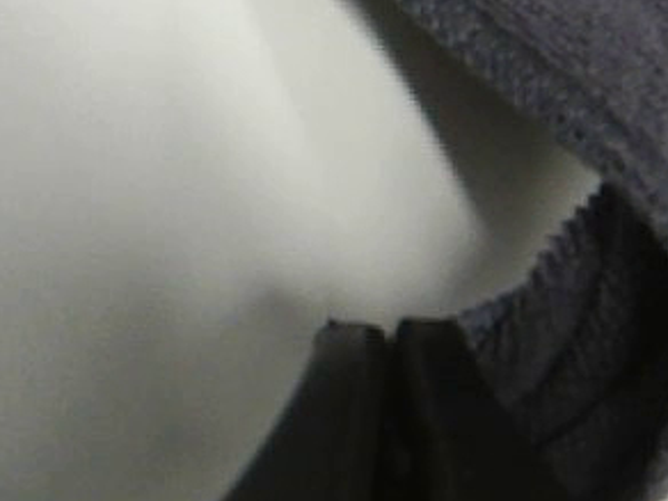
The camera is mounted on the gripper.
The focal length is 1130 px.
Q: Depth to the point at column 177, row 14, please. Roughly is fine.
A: 6 in from the camera.
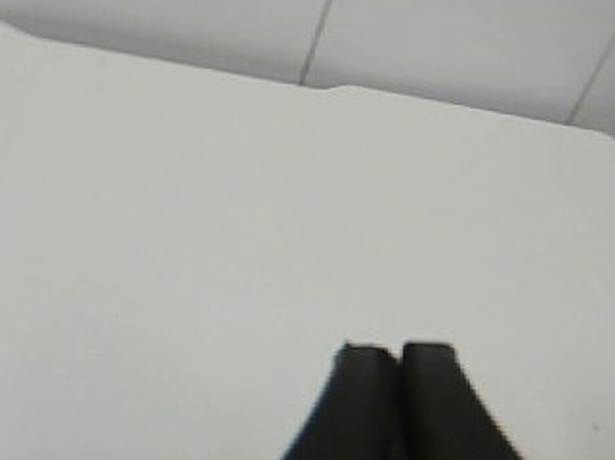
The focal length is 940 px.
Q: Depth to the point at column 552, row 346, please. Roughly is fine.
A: 35 in from the camera.
